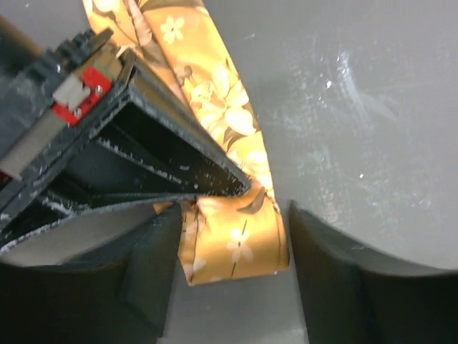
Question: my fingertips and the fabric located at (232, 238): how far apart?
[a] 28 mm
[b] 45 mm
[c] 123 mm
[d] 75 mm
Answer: a

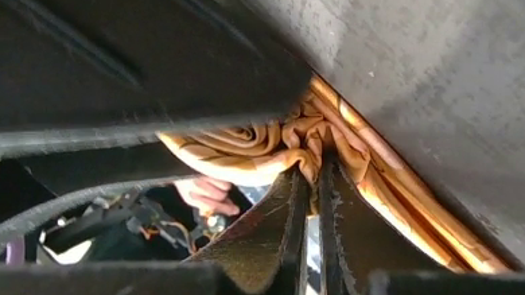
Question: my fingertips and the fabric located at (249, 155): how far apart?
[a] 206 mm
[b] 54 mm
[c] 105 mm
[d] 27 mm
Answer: d

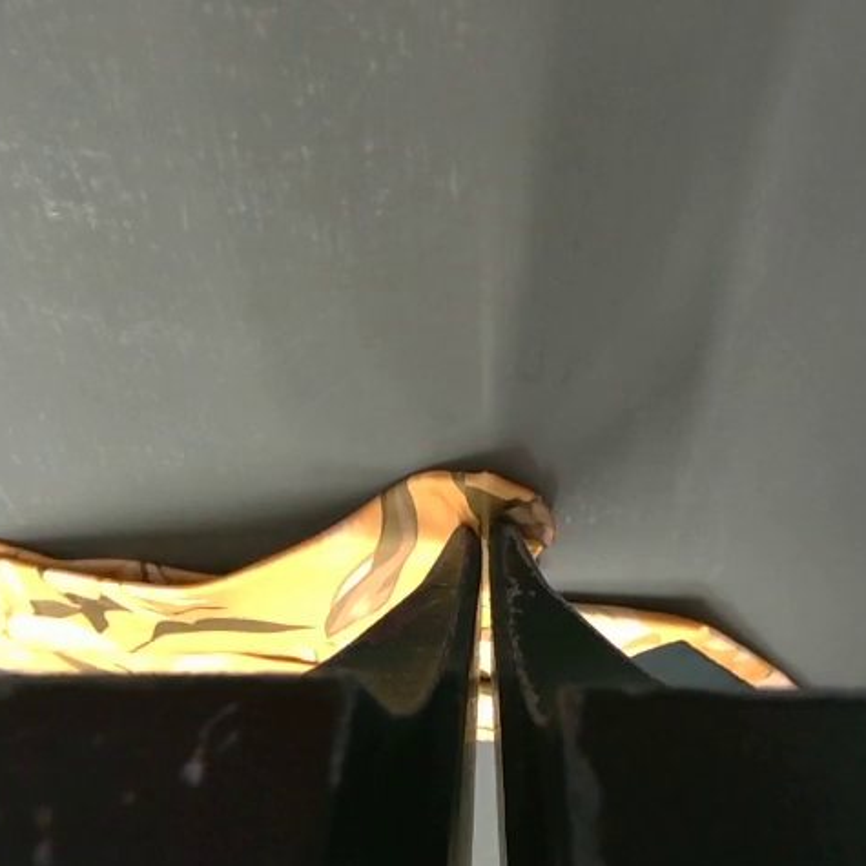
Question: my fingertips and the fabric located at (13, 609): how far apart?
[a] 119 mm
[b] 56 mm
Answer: a

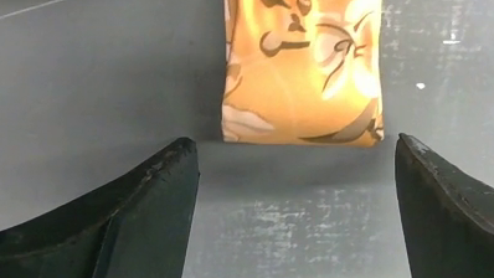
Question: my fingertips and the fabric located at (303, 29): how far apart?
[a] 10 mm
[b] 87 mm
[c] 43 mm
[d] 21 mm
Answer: c

